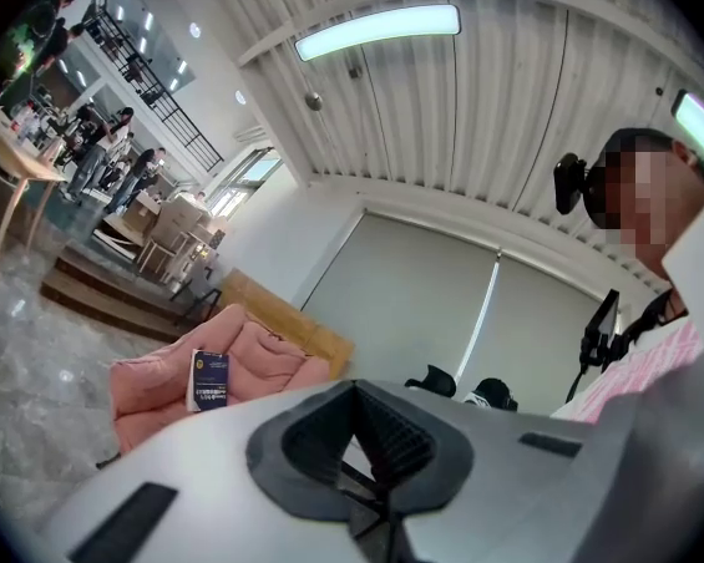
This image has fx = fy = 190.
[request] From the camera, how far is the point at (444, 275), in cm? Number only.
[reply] 157
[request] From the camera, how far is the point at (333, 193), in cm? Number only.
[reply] 221
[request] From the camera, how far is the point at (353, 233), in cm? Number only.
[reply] 207
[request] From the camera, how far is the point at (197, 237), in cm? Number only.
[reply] 182
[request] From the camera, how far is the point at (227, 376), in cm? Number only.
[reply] 61
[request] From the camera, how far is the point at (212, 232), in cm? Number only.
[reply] 195
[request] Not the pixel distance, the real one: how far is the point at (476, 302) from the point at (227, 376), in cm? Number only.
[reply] 173
